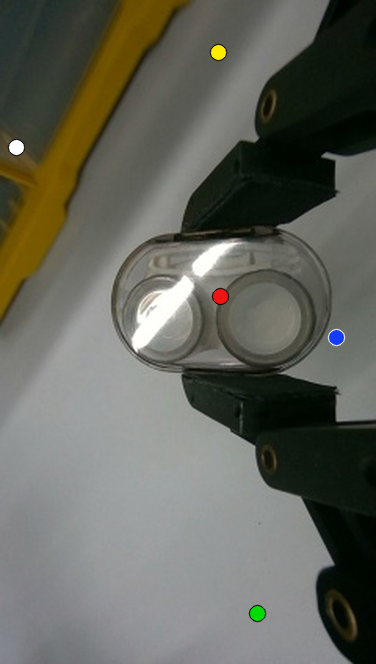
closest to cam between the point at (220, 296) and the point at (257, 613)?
point at (220, 296)
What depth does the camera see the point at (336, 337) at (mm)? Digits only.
151
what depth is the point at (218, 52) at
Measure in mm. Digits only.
174
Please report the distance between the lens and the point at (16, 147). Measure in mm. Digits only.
192
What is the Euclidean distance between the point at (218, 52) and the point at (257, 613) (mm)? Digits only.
289
